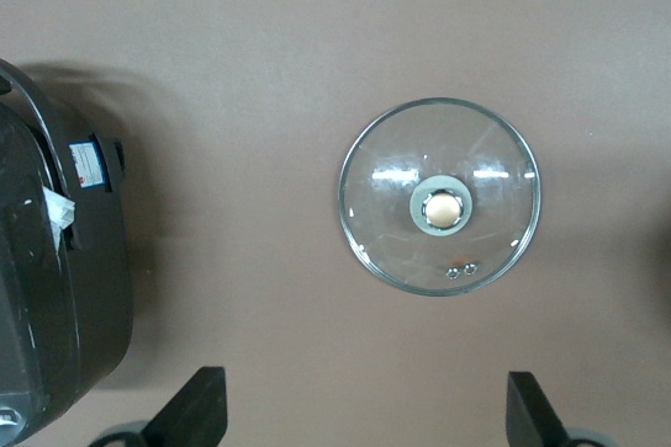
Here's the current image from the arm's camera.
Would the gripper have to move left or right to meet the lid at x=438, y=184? Right.
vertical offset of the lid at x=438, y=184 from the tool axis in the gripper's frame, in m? 0.066 m up.
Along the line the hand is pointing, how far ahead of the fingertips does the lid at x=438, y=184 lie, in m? 0.377 m.
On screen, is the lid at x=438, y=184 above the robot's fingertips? Yes.
